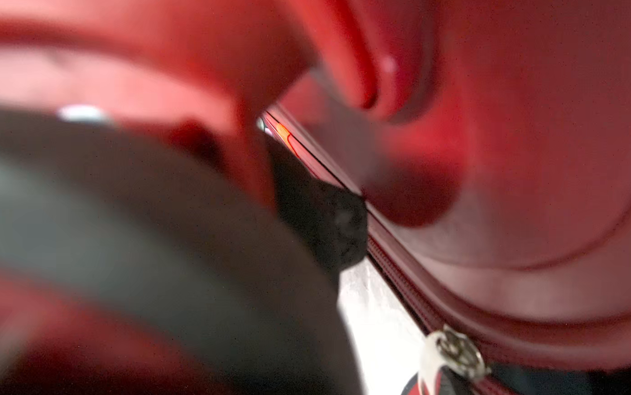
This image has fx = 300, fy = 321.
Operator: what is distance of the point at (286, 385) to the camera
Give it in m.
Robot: 0.050 m
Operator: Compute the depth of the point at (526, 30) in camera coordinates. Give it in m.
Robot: 0.040 m
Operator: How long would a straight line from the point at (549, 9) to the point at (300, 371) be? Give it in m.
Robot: 0.063 m
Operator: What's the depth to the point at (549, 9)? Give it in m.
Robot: 0.037 m
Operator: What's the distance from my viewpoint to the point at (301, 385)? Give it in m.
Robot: 0.050 m
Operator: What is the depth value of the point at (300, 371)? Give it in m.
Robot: 0.051 m
